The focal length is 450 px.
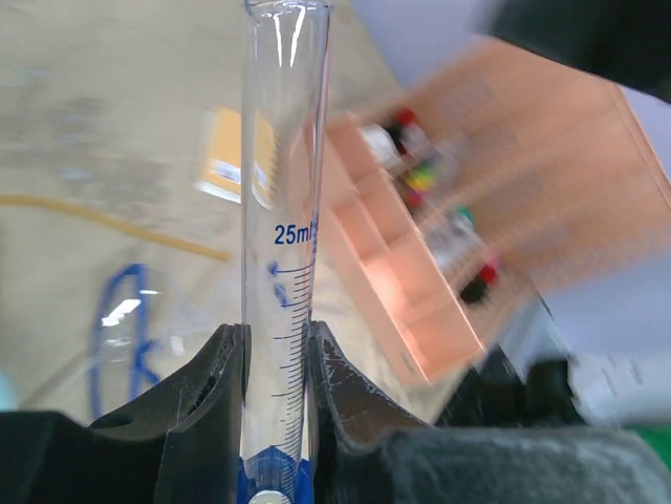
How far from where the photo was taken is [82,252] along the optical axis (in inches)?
14.69

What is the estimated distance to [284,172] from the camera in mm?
103

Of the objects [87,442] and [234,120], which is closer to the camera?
[87,442]

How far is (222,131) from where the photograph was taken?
19.73 inches

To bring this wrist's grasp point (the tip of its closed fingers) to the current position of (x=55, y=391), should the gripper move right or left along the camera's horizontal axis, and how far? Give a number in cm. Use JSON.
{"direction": "left", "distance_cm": 19.8}

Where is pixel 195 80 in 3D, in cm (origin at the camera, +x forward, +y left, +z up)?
(50.8, 16.2, 19.8)

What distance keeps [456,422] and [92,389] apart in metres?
0.453

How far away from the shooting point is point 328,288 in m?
0.543

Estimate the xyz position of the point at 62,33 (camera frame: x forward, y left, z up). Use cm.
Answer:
(42.1, 26.8, 21.5)

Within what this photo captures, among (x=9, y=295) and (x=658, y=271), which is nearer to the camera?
(x=9, y=295)

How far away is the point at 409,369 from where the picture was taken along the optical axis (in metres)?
0.559

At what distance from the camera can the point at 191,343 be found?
1.353ft

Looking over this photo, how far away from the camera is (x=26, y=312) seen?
1.092ft

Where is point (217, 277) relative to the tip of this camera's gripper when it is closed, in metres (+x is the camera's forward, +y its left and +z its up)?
(0.303, 0.101, 0.000)

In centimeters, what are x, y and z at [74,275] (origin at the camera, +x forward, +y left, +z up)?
(36.3, 22.1, -2.0)

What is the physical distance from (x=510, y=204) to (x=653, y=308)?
28.5cm

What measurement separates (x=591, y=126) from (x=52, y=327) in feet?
2.205

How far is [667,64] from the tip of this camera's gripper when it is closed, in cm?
19.2

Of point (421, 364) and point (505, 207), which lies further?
point (505, 207)

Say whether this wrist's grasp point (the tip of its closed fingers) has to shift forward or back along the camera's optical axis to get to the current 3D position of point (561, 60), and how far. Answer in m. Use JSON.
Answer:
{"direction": "forward", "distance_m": 0.055}

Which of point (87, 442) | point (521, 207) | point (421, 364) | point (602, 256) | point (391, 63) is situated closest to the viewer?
point (87, 442)

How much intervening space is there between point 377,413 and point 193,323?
0.373 metres

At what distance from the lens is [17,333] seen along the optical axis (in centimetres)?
32.5

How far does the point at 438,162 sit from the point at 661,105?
0.289 metres

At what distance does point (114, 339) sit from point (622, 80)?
15.11 inches

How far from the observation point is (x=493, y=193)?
0.727m

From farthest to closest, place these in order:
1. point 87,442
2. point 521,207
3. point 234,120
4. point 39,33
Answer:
point 521,207, point 234,120, point 39,33, point 87,442
